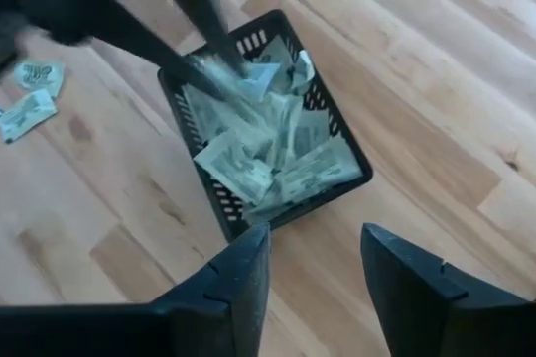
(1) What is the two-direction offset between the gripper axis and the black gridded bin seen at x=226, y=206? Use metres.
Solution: Left 0.058 m / down 0.049 m.
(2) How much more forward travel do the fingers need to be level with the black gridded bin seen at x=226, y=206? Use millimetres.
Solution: 123 mm.
